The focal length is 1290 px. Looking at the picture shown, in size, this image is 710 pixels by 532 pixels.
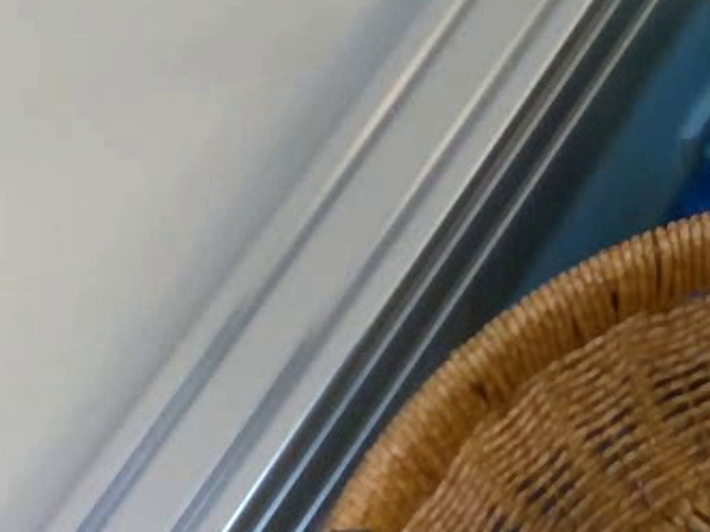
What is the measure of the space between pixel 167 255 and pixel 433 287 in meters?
0.093

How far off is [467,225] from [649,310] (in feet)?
0.442

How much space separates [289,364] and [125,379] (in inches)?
2.41

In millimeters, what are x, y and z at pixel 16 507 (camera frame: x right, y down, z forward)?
(-113, 81, 435)

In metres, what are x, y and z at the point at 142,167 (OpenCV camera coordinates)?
(-0.071, -0.033, 0.438)

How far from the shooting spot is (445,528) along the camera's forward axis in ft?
1.062

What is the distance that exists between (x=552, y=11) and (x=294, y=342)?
15.9cm

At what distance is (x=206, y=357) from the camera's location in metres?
0.441

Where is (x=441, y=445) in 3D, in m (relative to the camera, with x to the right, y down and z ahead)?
(0.021, 0.044, 0.312)

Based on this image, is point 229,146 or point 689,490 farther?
point 229,146

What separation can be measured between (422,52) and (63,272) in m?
0.158

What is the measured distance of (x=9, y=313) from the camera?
1.363 feet

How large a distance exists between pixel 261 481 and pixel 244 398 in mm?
30

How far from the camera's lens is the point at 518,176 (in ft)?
1.522

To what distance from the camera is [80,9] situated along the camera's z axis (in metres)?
0.398

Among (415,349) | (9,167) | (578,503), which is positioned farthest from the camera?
(415,349)

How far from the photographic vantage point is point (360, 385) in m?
0.433

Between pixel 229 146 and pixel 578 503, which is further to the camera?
pixel 229 146

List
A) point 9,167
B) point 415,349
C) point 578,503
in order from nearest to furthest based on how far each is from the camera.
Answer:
point 578,503, point 9,167, point 415,349

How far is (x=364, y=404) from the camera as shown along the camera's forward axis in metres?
0.438

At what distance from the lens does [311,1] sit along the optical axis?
0.473 m

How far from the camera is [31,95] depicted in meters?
0.394
